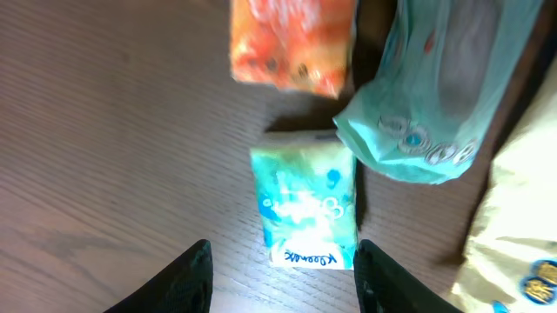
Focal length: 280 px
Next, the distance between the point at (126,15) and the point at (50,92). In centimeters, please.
7.9 cm.
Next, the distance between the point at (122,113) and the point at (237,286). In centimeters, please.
14.5 cm.
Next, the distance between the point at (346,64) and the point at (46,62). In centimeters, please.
18.3 cm.
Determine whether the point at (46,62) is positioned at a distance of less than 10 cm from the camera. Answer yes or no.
No.
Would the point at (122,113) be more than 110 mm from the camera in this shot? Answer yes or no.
Yes.
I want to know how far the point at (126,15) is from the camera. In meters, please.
0.153 m.
